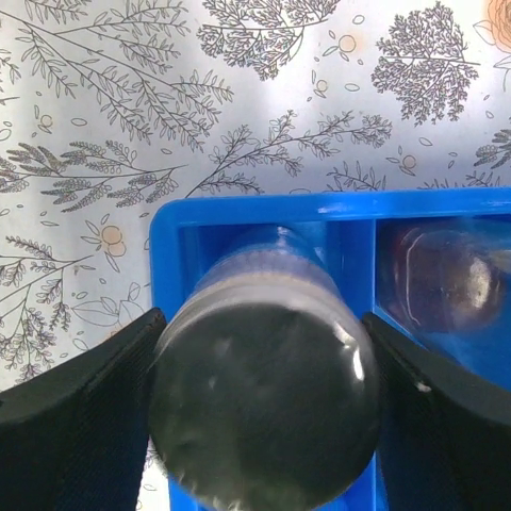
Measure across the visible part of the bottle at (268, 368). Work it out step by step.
Actual size ~ 4.9 cm
Edges: (153, 368), (376, 368)
Size in the image = 376 - 153 = 223 px
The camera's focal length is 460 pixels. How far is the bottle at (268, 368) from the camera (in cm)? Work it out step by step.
Distance = focal length * actual size / size in the image = 460 * 4.9 / 223 = 10.1 cm
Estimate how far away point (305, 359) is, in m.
0.096
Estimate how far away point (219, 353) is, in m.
0.096
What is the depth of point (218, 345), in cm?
9.6
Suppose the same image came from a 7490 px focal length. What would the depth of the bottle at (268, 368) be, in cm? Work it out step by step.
Distance = focal length * actual size / size in the image = 7490 * 4.9 / 223 = 164.6 cm
